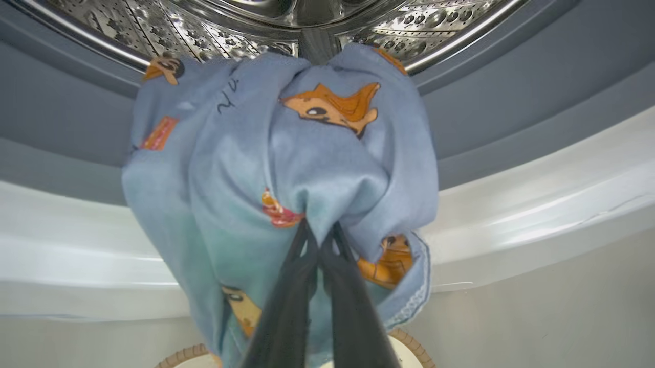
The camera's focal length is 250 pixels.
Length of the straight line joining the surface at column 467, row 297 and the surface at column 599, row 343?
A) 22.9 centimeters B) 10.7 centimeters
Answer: A
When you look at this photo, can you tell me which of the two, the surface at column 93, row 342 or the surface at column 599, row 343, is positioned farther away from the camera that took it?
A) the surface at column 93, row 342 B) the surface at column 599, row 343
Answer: B
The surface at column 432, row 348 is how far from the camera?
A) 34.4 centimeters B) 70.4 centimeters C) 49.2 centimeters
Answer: A
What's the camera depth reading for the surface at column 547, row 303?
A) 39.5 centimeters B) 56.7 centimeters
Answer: A
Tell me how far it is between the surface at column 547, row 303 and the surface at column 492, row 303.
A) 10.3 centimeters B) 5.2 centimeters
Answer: A
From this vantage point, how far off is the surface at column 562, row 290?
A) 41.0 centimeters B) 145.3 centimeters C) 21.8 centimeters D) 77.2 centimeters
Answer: A
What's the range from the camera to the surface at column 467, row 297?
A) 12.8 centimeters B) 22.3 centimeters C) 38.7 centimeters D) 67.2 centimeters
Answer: C
